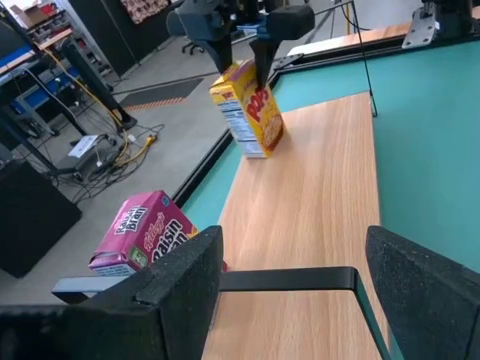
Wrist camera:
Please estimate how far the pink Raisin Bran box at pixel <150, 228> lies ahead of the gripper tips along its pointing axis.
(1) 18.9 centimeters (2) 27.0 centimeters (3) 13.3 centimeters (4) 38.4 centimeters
3
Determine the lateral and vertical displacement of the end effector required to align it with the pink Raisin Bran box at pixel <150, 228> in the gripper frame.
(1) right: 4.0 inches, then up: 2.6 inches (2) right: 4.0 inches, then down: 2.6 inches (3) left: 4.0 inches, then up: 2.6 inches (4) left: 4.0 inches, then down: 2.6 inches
4
